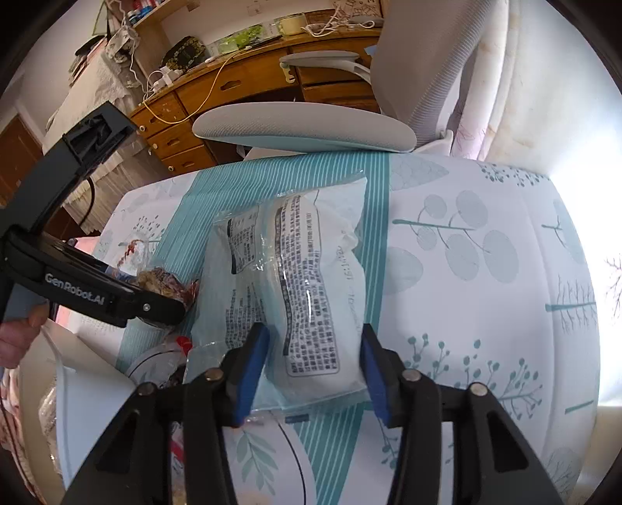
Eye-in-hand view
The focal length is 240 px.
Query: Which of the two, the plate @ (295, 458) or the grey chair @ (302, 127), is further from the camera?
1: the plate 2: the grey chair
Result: 2
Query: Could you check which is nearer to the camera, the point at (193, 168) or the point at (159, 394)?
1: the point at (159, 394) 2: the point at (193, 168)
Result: 1
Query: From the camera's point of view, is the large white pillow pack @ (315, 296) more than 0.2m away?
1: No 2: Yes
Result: 1
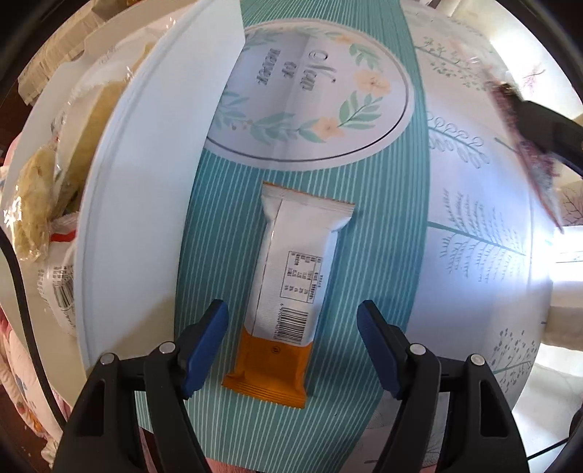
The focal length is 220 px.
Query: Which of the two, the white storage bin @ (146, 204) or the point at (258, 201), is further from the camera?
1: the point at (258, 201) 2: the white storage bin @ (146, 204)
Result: 1
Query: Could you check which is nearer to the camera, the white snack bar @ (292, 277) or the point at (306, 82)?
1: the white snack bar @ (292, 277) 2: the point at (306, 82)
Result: 1
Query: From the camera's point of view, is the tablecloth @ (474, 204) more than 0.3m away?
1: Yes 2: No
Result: 2
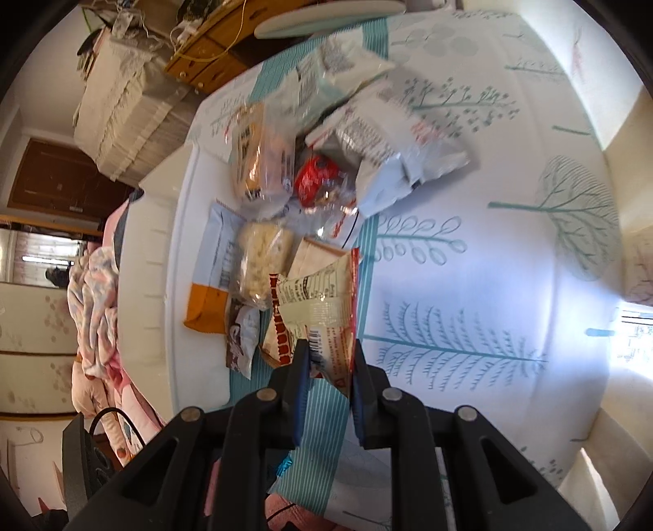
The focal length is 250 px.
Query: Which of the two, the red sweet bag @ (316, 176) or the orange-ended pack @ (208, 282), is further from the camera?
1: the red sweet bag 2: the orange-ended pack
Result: 2
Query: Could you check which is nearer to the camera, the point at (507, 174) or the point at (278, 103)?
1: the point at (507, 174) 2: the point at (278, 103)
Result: 1
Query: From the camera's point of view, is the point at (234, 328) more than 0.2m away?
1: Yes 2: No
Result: 1
